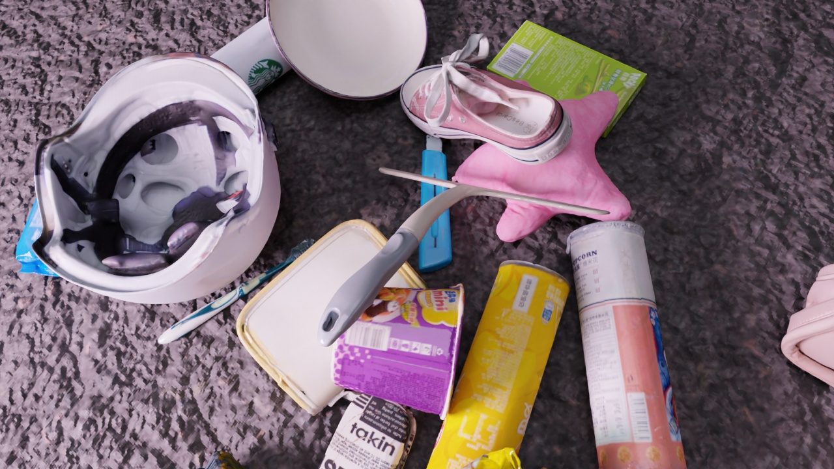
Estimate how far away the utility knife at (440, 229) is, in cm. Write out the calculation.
Edges: (434, 137), (434, 271)
True size across the line of sight ≈ 14.3 cm
Apparent size = 271 − 137 = 134 px
Focal length ≈ 600 px
Depth = focal length × true size / apparent size = 600 × 14.3 / 134 = 64.0 cm
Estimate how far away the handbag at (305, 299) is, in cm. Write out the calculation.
Edges: (277, 384), (408, 264)
True size across the line of sight ≈ 17.1 cm
Apparent size = √((408 − 277)² + (384 − 264)²) = 178 px
Depth = focal length × true size / apparent size = 600 × 17.1 / 178 = 57.6 cm
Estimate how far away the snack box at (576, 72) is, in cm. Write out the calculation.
Edges: (510, 38), (629, 106)
True size across the line of sight ≈ 15.5 cm
Apparent size = √((629 − 510)² + (106 − 38)²) = 137 px
Depth = focal length × true size / apparent size = 600 × 15.5 / 137 = 67.9 cm
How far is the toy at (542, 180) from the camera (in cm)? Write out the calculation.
Edges: (614, 93), (501, 239)
True size across the line of sight ≈ 19.1 cm
Apparent size = √((614 − 501)² + (239 − 93)²) = 185 px
Depth = focal length × true size / apparent size = 600 × 19.1 / 185 = 61.9 cm
